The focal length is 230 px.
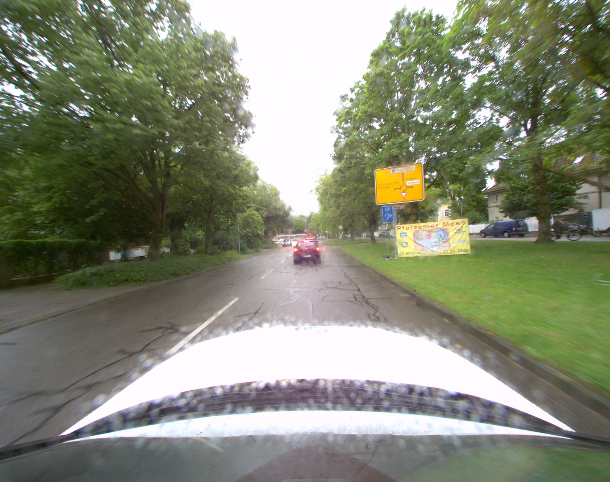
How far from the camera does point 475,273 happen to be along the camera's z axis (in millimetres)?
6821

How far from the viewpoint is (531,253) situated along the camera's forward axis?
380 inches

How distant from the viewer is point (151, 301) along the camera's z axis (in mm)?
6350

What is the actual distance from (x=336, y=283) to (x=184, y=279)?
7142mm

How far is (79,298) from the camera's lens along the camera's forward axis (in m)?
7.29

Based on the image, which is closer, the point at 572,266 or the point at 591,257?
the point at 572,266

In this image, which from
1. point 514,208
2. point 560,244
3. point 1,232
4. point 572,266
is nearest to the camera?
point 572,266

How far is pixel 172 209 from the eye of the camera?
15.1 m

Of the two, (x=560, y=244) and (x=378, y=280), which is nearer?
(x=378, y=280)

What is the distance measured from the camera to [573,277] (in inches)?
213

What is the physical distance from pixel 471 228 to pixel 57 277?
44244 millimetres

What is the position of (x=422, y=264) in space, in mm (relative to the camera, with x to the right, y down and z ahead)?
(4664, 1006, 9395)

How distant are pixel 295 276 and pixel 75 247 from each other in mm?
11239

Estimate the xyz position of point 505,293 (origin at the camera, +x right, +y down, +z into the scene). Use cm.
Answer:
(416, 112, 485)

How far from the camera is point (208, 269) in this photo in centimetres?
1442

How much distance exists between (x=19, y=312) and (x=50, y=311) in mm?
898

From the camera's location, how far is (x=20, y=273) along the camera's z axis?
9319mm

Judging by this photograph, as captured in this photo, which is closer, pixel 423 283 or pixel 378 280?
pixel 423 283

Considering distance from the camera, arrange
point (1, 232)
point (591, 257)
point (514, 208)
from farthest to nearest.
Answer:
point (514, 208) → point (1, 232) → point (591, 257)

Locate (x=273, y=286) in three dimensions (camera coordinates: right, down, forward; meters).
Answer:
(-1.17, 1.52, 7.50)

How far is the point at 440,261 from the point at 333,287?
216 inches

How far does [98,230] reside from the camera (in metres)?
13.1

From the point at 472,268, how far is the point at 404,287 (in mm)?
2729
